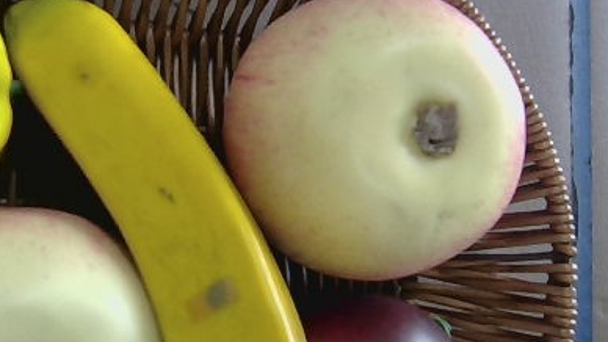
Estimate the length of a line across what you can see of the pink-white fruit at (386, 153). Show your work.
True span: about 7.5 cm
Edge pixels: (311, 2), (440, 260)
Span in the image = sqrt((440 - 311)^2 + (260 - 2)^2) = 288 px
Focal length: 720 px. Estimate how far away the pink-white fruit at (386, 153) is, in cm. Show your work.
Distance from the camera = focal length * true span / span in the image = 720 * 7.5 / 288 = 18.8 cm
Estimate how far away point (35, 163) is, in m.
0.214
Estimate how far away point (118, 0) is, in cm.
22.1
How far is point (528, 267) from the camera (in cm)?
24.1
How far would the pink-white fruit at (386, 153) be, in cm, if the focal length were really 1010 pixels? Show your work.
Distance from the camera = focal length * true span / span in the image = 1010 * 7.5 / 288 = 26.3 cm
